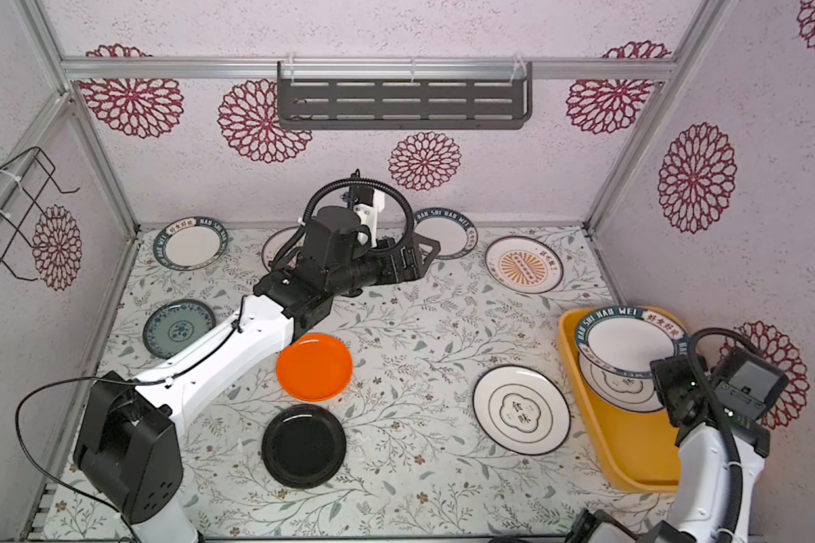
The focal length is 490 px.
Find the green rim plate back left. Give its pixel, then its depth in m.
(183, 244), 1.206 m
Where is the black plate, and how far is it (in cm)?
(304, 446), 87.6 cm
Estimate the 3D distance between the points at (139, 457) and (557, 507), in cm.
70.4
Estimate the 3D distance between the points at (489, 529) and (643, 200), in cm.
78.8
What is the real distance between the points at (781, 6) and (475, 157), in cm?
55.3
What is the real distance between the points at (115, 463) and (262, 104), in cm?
78.3
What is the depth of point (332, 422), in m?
0.892
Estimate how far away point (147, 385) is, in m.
0.467
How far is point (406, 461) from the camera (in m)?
0.872
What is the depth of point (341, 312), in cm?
107.9
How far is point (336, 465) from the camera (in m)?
0.848
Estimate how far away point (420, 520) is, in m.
0.808
